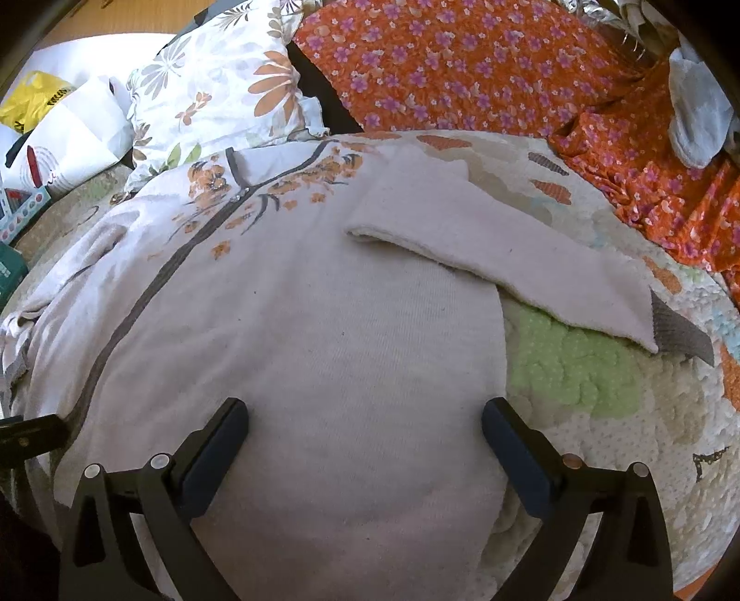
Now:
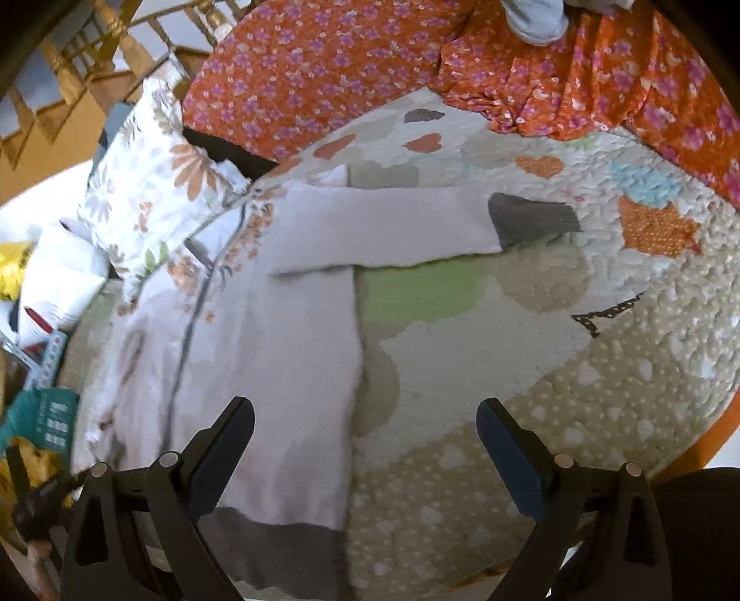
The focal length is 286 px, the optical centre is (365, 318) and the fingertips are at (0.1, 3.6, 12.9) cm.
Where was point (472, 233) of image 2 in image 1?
[626, 318]
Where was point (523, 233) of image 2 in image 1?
[674, 344]
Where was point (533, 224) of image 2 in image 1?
[687, 340]
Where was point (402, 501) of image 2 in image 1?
out of view
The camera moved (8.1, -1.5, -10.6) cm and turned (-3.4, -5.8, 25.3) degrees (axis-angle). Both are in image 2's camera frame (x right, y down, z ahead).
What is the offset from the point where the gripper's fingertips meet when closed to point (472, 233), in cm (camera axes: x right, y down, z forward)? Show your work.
Match in image 1: (626, 318)
Lens distortion: too large to triangulate
Estimated depth ≈ 22.0 cm
Right of the camera ≈ 9.0 cm
Down from the camera ≈ -7.1 cm
Offset = (right, down, depth) − fingertips = (9.0, -7.1, 22.0) − (0.1, 3.6, 12.9) = (8.9, -10.7, 9.1) cm
Would closing now pinch that exact spot? no
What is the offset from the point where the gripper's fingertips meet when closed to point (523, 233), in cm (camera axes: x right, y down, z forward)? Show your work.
Match in image 1: (674, 344)
Lens distortion: too large to triangulate
Estimated depth ≈ 19.0 cm
Right of the camera ≈ 12.3 cm
Down from the camera ≈ -6.6 cm
Offset = (right, down, depth) − fingertips = (12.3, -6.6, 19.0) − (0.1, 3.6, 12.9) = (12.2, -10.2, 6.1) cm
Would closing now pinch that exact spot? no
